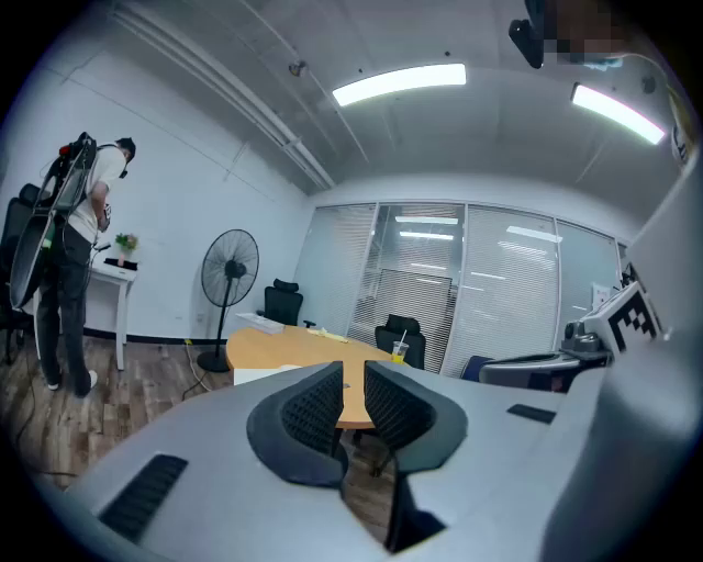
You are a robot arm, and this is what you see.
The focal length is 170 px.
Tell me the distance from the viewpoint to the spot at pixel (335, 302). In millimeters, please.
2033mm
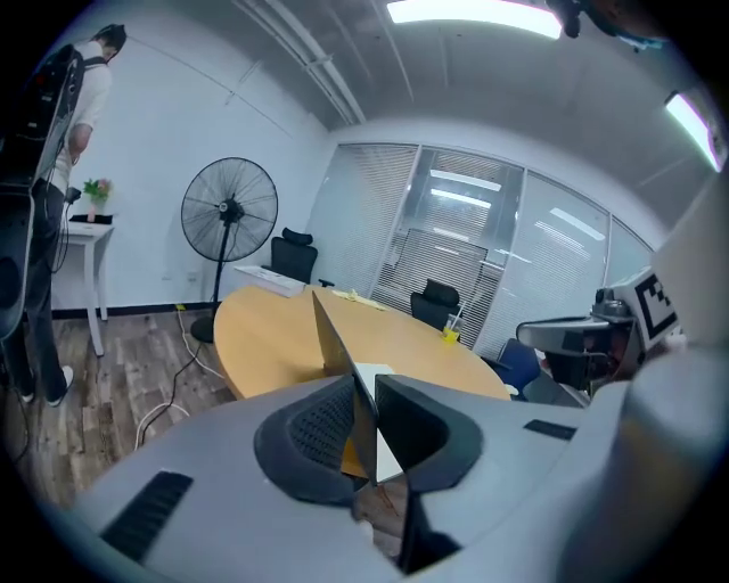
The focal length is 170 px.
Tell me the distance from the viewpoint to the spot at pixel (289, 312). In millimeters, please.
488mm
